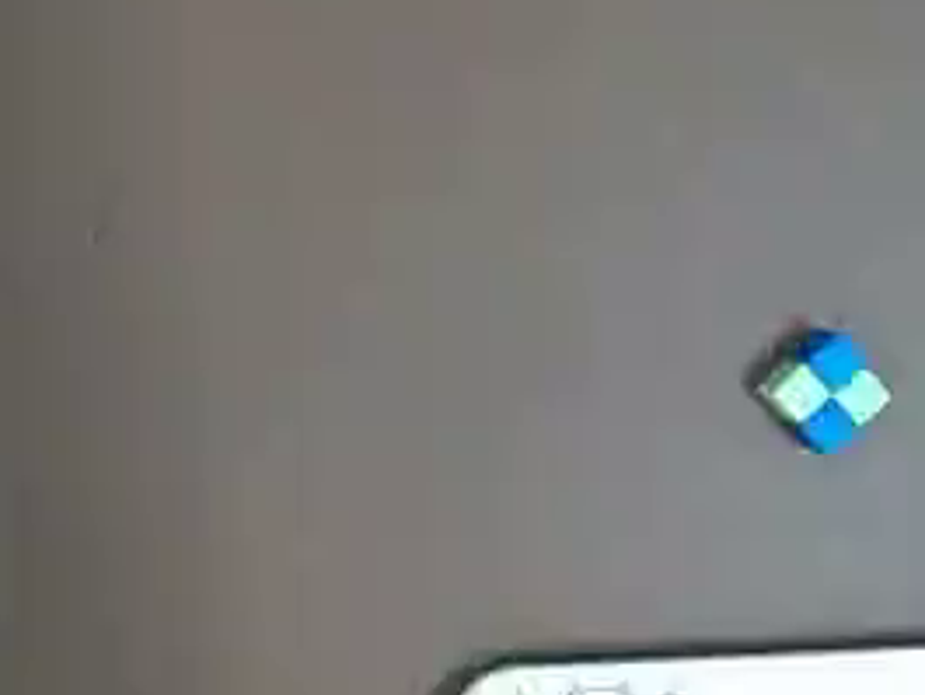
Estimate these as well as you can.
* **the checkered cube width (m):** 0.05
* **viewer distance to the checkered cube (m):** 0.61
